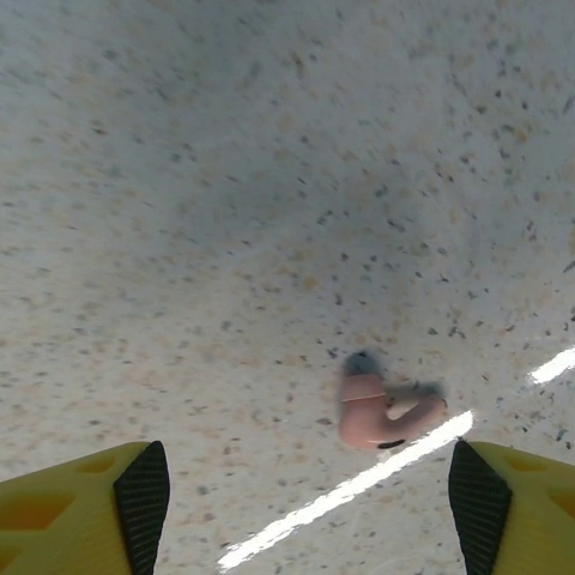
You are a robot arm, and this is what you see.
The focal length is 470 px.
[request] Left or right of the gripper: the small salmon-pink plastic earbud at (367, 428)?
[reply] The small salmon-pink plastic earbud at (367, 428)? right.
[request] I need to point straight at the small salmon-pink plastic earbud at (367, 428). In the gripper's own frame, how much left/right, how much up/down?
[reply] Move the gripper 1.8 cm right and 2.6 cm down.
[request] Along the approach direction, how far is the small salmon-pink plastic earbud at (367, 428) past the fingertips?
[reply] 4.0 cm ahead.
